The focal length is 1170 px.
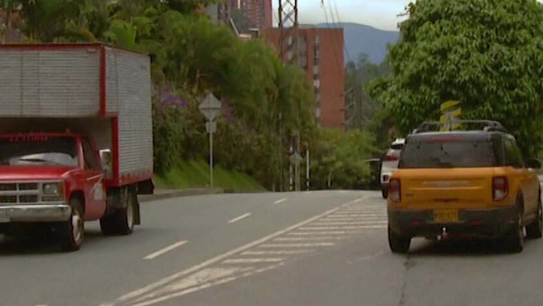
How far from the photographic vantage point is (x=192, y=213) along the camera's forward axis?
26.3 m

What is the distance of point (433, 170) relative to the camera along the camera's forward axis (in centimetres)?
1628

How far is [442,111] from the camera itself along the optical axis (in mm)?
46828

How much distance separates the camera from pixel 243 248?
18.0 m

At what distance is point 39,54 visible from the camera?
19.0m

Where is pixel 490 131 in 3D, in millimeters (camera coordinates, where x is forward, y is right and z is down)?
(17164, 3226, -324)

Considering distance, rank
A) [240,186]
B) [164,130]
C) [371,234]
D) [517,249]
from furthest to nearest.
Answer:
1. [240,186]
2. [164,130]
3. [371,234]
4. [517,249]

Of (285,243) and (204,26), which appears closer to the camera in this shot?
(285,243)

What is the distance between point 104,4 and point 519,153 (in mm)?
19375

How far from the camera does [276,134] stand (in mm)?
60384

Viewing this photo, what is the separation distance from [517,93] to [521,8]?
401cm

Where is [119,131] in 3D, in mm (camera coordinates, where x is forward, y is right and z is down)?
(20062, -2596, -367)

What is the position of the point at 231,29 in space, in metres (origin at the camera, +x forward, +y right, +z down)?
(53.25, -1.81, -5.61)

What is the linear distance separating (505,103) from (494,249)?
33371 mm

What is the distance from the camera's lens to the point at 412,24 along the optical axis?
2064 inches

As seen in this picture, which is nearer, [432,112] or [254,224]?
[254,224]

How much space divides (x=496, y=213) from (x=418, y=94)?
116 ft

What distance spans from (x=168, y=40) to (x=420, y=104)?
37.0 ft

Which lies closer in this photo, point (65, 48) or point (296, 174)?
point (65, 48)

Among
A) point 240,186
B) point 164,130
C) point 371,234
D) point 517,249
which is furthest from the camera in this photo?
point 240,186

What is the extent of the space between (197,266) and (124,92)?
568cm

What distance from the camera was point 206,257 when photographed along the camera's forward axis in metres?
16.9

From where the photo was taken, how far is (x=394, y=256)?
16549 millimetres
